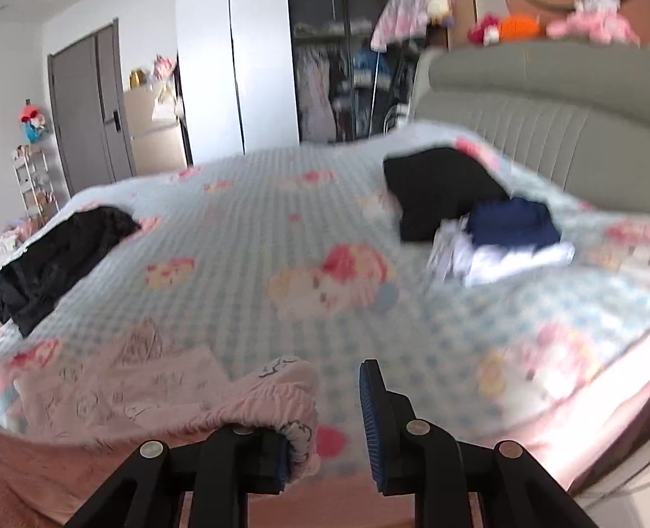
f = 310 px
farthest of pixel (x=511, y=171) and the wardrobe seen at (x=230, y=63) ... The wardrobe seen at (x=230, y=63).
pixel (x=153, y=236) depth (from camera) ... 735mm.
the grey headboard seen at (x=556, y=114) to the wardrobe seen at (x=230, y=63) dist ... 1902mm.
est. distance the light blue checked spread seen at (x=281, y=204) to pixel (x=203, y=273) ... 345mm.
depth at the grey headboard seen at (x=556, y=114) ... 576mm.
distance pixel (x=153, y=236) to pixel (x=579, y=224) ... 957mm.
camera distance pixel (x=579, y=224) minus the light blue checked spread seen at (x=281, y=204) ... -419mm.
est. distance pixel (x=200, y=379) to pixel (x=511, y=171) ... 811mm.
